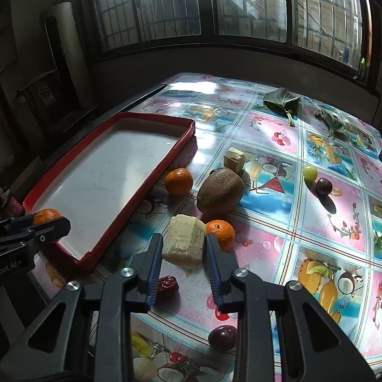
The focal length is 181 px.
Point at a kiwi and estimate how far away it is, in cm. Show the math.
Position in the image: (220, 191)
Endpoints: (201, 212), (238, 175)
Span in the image = √((238 - 201)² + (212 - 175)²) = 52 px
Physical span ≈ 5.9 cm
Depth = focal length × physical span / span in the image = 181 × 5.9 / 52 = 20.5 cm
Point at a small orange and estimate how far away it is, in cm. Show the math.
Position in the image: (178, 181)
Endpoints: (164, 187), (192, 178)
Span in the image = √((192 - 164)² + (187 - 178)²) = 29 px
Physical span ≈ 3.6 cm
Depth = focal length × physical span / span in the image = 181 × 3.6 / 29 = 22.5 cm
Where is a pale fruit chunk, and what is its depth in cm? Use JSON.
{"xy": [184, 241], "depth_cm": 10.8}
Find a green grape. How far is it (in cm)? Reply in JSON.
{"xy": [310, 172], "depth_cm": 21.9}
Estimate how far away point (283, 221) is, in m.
0.195
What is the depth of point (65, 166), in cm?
29.2
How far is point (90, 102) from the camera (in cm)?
157.5
